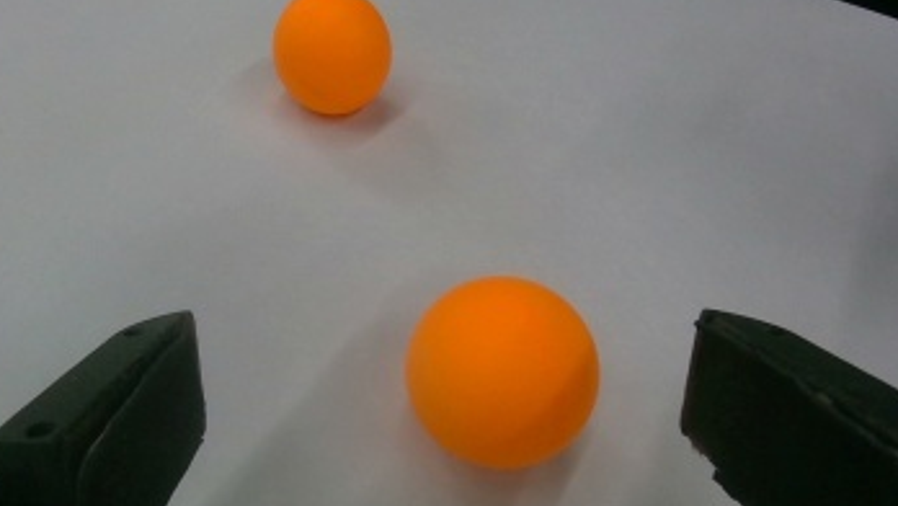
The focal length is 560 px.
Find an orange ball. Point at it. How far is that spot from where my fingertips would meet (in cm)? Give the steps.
Where the fingertips would meet: pixel (432, 339), depth ~ 11.4 cm
Orange ball: pixel (504, 370), depth ~ 10.2 cm
Forward = object depth - fingertip depth = 10.2 - 11.4 = -1.2 cm
Right of the fingertips ~ 1.2 cm
Down from the fingertips ~ 0.5 cm
Distance = sqrt(forward**2 + right**2 + down**2) = sqrt((-1.2)**2 + 1.2**2 + 0.5**2) = 1.8 cm
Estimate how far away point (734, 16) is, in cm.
28.0
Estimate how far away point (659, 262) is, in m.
0.17
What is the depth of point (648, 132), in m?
0.21
